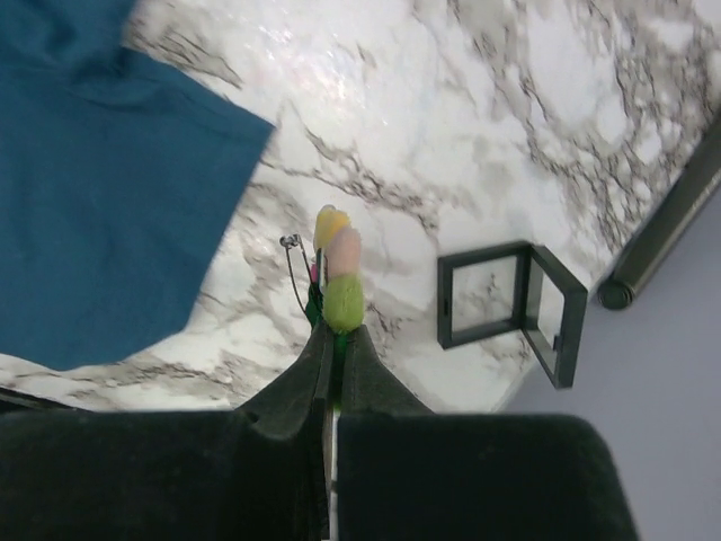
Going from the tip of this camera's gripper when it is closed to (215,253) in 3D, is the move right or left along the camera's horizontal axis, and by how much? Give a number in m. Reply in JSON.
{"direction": "left", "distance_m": 0.076}

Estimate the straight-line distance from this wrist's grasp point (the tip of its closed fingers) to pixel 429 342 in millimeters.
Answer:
182

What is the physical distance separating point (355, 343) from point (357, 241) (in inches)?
1.49

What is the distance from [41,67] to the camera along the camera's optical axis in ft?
0.59

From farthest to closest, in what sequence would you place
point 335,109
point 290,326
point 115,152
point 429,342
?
point 429,342 → point 290,326 → point 335,109 → point 115,152

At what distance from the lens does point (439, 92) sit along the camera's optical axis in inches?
9.86

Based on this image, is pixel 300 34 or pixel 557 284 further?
pixel 557 284

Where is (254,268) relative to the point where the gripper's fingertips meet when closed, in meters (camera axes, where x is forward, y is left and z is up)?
(0.108, 0.058, 0.022)

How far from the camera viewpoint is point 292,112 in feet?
0.75

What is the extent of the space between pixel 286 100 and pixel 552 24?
163mm

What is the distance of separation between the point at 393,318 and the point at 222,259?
120mm

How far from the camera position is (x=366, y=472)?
31mm

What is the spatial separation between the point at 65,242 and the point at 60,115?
0.198ft

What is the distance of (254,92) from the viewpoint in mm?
220

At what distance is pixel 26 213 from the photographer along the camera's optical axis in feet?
0.68

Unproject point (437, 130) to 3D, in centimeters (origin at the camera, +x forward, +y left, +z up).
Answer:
(25.9, -4.3, 8.4)

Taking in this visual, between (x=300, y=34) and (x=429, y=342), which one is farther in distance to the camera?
(x=429, y=342)

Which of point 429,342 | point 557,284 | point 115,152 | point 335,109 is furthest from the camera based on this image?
point 429,342

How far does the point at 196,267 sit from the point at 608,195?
28.6cm

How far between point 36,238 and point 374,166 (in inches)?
6.95

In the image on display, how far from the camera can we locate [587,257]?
33.6 cm

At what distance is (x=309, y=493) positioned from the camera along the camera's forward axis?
6.1 centimetres

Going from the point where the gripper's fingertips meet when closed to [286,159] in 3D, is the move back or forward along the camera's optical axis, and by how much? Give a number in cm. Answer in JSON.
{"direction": "forward", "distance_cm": 8.9}

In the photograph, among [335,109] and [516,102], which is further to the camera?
[516,102]

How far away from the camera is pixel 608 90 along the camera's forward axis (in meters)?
0.28

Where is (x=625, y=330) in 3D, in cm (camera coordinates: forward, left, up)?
(37.0, -22.1, -4.8)

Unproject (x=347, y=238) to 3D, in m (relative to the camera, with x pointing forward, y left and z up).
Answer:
(0.141, 0.005, 0.011)
